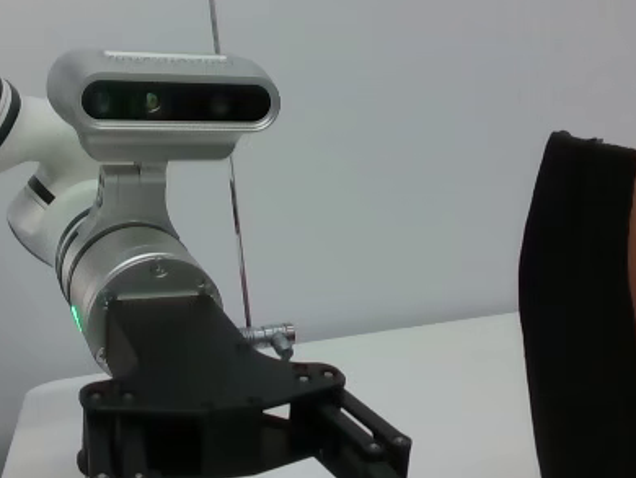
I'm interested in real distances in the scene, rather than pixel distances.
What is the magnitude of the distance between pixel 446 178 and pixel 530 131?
0.290 ft

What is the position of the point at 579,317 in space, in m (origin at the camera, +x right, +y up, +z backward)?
(0.071, -0.021, -0.274)

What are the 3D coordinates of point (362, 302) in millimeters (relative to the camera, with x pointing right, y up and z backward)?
(40, -57, -890)

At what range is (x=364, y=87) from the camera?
86.1 centimetres

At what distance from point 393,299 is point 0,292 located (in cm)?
34.3

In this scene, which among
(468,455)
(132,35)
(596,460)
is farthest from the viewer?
(132,35)

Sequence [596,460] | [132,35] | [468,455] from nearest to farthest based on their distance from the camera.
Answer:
[596,460], [468,455], [132,35]

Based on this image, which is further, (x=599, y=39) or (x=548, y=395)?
(x=599, y=39)

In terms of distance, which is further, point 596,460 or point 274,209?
point 274,209

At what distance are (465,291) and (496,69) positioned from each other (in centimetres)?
20.1

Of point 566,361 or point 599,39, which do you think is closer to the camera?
point 566,361

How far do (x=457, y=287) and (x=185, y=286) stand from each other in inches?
19.64

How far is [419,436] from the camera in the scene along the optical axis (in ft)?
2.066

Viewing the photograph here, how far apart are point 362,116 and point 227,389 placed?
54.4 centimetres

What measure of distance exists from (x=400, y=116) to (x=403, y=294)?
160mm

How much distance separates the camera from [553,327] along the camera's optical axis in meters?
0.282

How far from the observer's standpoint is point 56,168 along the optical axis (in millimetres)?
568

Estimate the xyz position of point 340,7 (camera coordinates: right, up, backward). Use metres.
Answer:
(0.019, 0.199, -0.845)

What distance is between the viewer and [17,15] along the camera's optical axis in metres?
0.790

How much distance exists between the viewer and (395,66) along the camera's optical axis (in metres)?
0.864

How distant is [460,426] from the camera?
64.1cm

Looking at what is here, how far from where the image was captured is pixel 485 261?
908 mm

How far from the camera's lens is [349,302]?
0.887 meters
